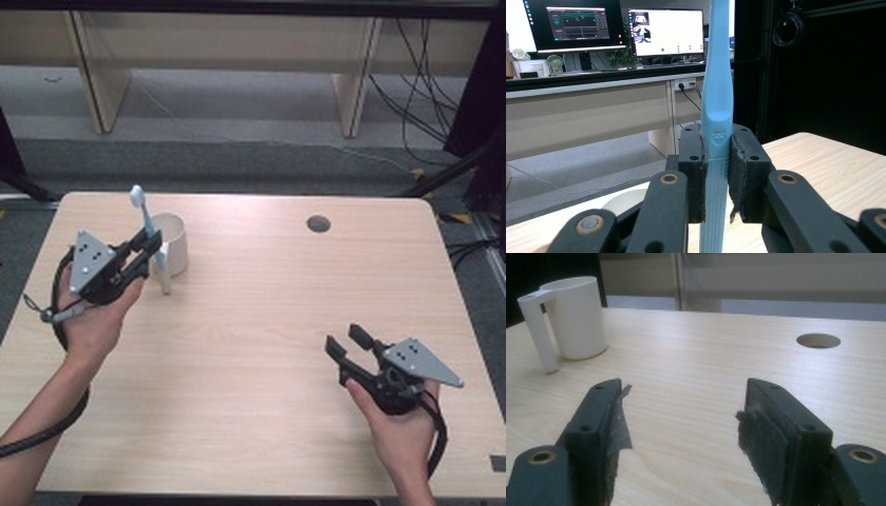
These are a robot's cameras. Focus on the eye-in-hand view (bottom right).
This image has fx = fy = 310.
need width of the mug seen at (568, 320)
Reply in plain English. 100 millimeters wide.
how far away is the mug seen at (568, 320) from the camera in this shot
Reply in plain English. Its depth is about 395 millimeters.
